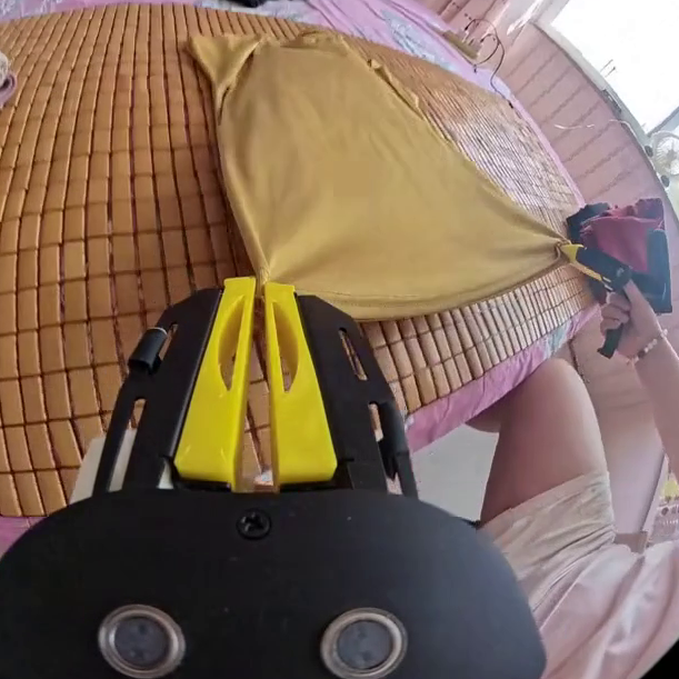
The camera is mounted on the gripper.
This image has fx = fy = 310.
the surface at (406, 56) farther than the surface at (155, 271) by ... 37.8 centimetres
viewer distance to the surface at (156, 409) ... 6.7 centimetres
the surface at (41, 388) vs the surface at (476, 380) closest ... the surface at (41, 388)
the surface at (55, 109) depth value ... 18.3 centimetres
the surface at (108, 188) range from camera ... 21.0 centimetres
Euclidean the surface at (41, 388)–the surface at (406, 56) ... 97.6 centimetres
